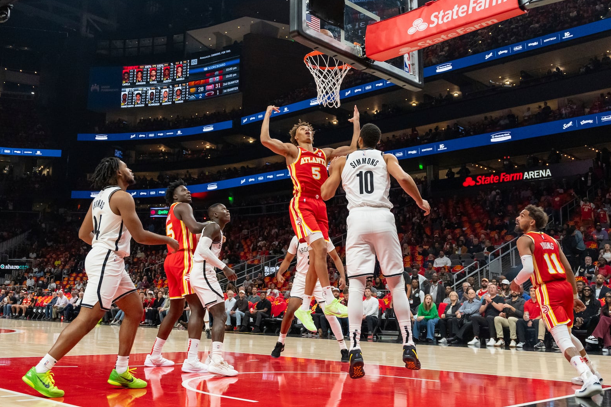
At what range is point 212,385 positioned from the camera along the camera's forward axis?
14.3 feet

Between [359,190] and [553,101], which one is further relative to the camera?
[553,101]

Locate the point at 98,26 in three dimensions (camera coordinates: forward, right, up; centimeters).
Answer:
(3536, -1402, 1205)

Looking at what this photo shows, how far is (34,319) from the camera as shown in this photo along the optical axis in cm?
1963

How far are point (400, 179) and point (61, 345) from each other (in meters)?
2.94

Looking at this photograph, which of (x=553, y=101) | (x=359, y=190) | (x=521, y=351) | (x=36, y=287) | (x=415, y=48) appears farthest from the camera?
(x=36, y=287)

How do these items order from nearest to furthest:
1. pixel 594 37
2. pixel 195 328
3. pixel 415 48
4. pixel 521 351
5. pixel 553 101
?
pixel 195 328 → pixel 415 48 → pixel 521 351 → pixel 594 37 → pixel 553 101

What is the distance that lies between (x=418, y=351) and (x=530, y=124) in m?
12.9

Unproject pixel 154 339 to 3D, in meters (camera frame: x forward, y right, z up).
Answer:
(10.35, -3.00, -2.71)

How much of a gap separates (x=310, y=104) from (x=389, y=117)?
4234 mm

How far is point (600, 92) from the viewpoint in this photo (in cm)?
1962

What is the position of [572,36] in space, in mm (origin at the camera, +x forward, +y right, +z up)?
(17903, 9216, 5789)

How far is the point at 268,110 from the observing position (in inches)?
239

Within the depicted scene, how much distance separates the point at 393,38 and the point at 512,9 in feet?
5.29

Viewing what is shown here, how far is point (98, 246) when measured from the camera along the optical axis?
413 cm

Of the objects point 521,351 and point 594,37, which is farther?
point 594,37

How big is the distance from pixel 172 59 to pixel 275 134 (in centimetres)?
883

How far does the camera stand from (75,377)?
4.70m

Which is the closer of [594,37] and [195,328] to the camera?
[195,328]

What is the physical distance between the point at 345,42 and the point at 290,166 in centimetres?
217

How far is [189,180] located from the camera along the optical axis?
3017 cm

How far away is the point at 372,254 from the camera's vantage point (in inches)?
177

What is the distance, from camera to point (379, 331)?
11.8 metres
